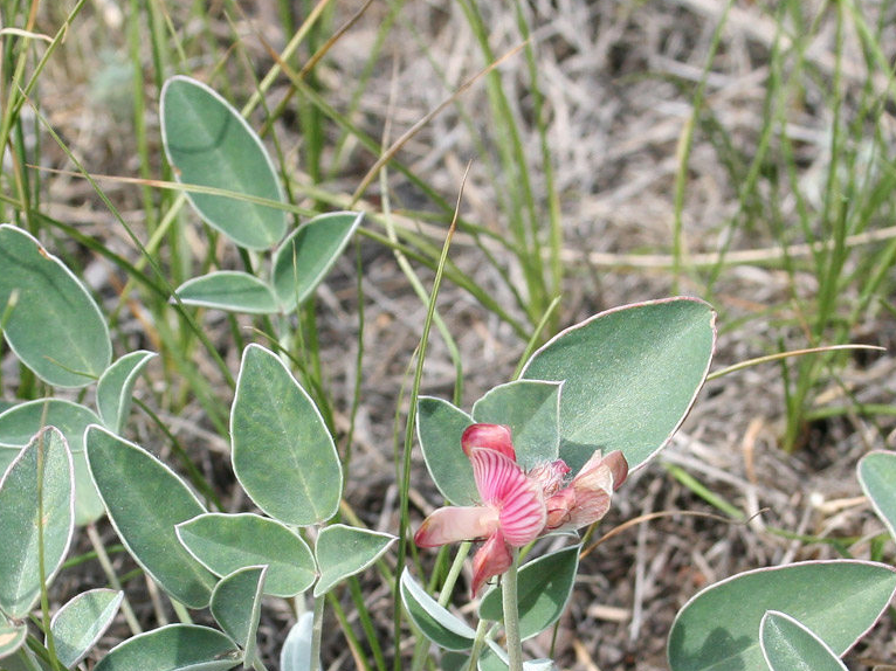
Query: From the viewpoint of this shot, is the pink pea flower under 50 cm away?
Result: yes
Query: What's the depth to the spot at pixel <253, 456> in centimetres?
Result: 22.8
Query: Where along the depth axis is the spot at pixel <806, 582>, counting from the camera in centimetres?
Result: 23.1
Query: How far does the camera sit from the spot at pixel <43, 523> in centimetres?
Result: 21.5
